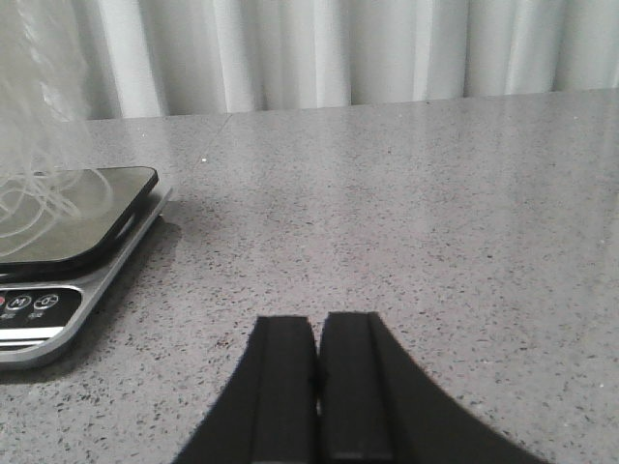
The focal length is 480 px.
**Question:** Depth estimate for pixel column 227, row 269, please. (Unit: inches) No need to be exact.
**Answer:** That's 12 in.

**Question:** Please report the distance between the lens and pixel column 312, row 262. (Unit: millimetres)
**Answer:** The depth is 314 mm.

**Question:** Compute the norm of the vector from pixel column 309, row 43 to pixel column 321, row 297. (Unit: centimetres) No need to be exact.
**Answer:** ~50 cm

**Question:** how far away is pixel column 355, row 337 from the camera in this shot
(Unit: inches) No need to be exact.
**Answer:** Approximately 4 in.

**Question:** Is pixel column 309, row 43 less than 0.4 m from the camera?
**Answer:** No

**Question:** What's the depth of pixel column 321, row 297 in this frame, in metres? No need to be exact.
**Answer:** Depth: 0.28 m.

